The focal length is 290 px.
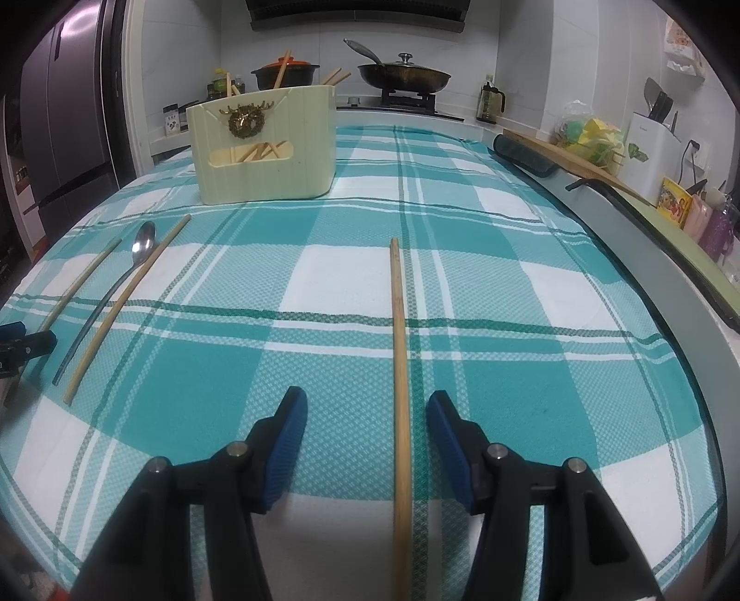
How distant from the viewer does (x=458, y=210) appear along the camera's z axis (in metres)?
0.273

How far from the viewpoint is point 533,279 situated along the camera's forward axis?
19.4 cm

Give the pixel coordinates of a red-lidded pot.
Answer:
[289, 76]

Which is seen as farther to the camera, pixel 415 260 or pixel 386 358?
pixel 415 260

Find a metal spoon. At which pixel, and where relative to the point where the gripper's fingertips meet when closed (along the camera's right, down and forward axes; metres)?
(138, 259), offset (-0.208, -0.092, 0.065)

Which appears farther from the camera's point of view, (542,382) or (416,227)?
(416,227)

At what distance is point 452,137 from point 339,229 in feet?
2.011

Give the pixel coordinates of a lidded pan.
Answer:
[403,74]

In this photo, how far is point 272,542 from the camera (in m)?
0.077

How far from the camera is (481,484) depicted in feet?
0.210

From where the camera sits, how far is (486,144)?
58.1 cm

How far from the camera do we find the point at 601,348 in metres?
0.145

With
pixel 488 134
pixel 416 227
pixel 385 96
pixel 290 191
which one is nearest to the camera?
pixel 416 227

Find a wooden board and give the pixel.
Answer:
(569,157)

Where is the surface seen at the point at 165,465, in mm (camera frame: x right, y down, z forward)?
(-59, 43, 60)

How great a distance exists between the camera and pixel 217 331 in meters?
0.147

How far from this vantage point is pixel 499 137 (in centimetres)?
48.9

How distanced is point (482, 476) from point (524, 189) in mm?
446

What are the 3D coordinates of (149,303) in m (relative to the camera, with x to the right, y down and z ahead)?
(-0.153, -0.012, 0.159)

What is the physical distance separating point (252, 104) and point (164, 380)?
248mm

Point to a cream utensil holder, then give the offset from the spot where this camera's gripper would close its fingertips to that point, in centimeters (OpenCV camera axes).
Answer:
(264, 148), offset (-10.4, -21.1, 10.9)

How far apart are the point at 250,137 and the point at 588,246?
0.390 metres
